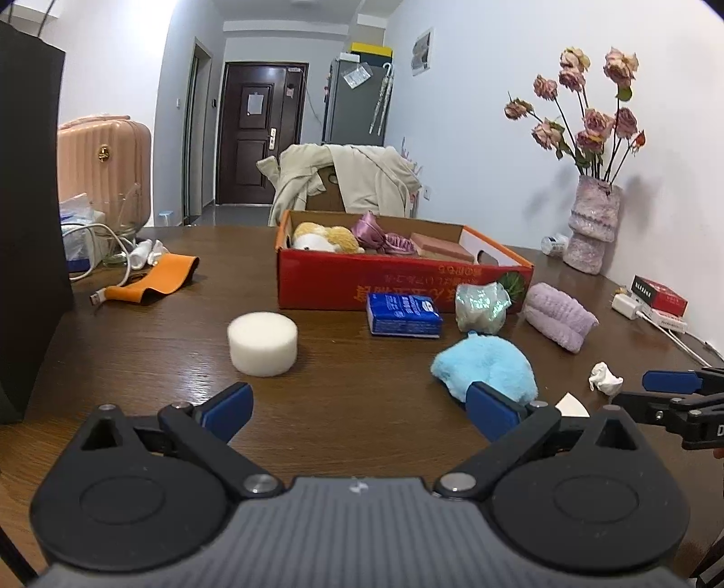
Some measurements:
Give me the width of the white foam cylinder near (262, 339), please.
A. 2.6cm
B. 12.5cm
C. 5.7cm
C
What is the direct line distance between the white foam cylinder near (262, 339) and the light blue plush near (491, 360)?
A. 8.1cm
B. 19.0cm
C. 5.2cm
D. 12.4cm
B
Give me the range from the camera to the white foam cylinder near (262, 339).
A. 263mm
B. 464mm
A
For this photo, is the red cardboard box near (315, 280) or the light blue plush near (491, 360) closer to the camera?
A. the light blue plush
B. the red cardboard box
A
